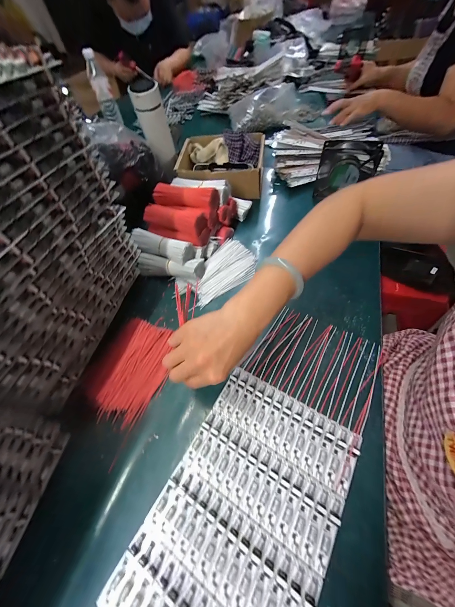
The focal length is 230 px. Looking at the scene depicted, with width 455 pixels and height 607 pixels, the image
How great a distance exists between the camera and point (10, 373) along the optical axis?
0.275 m

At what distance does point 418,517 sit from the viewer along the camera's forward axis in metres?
0.301

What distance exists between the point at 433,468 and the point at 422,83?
3.594 ft

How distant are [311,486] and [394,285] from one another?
62.8 cm

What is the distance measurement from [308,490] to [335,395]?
125 mm

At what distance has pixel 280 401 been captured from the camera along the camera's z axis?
0.332m

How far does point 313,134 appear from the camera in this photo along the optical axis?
612mm

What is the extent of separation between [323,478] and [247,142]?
0.733 meters

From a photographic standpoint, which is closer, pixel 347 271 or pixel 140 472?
pixel 140 472

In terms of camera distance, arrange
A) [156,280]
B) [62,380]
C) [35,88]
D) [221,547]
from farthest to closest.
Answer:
[156,280] > [62,380] > [221,547] > [35,88]

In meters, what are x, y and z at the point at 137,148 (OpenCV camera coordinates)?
(-0.205, -0.353, 0.515)

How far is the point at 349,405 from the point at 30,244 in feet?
1.484

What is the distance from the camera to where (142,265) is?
492 mm

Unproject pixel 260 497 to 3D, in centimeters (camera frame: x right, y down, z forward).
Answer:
(4.1, 23.9, 27.9)

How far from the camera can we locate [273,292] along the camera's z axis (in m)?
0.274

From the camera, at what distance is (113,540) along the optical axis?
0.273 metres

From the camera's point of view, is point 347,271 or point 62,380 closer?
point 62,380

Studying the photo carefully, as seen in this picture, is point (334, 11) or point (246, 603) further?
point (334, 11)

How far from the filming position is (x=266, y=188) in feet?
2.126

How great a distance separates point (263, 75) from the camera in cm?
102.1

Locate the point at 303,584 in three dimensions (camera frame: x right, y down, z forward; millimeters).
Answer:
(80, 293, 236)

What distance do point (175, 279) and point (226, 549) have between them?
0.420 meters

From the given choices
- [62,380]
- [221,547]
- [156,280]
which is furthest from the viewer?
[156,280]
